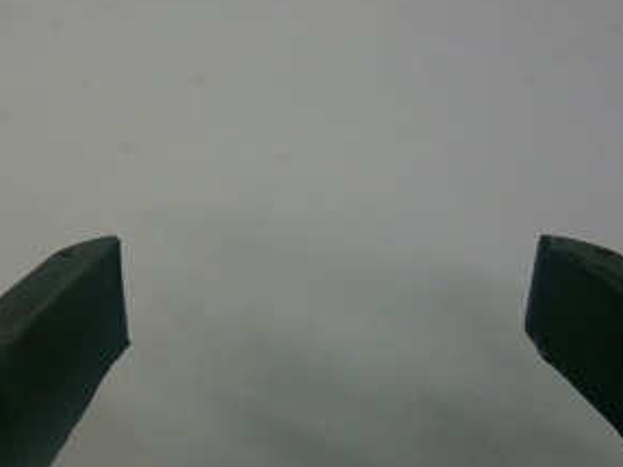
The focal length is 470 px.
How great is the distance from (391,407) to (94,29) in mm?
213

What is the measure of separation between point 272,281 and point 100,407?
5.8 centimetres

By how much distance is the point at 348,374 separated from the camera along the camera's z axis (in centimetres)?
12.6

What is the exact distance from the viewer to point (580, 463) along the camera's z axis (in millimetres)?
115

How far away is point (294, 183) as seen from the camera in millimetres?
163

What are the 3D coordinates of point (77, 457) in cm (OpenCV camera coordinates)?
(-5.9, 5.6, 11.4)

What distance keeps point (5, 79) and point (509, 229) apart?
0.700ft

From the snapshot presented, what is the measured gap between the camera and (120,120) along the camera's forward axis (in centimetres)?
18.2

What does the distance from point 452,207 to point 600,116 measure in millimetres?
73

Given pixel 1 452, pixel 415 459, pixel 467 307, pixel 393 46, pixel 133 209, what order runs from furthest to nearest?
1. pixel 393 46
2. pixel 133 209
3. pixel 467 307
4. pixel 415 459
5. pixel 1 452

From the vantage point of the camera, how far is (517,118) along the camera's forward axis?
0.590ft

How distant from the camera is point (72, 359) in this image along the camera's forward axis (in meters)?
0.07

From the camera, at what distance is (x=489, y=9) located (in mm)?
219

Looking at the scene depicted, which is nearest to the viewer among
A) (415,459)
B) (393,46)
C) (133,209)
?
(415,459)

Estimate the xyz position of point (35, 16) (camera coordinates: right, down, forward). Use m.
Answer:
(-0.140, -0.110, 0.228)

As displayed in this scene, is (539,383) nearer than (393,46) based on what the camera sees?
Yes

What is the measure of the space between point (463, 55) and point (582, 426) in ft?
0.48

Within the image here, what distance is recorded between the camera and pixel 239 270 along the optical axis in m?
0.14

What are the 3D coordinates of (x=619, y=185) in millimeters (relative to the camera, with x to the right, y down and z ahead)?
(102, -16, 162)

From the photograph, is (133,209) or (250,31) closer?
(133,209)

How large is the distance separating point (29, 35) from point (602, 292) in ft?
0.83

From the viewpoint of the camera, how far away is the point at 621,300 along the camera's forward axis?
76 mm

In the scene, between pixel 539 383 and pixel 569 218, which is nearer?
pixel 539 383
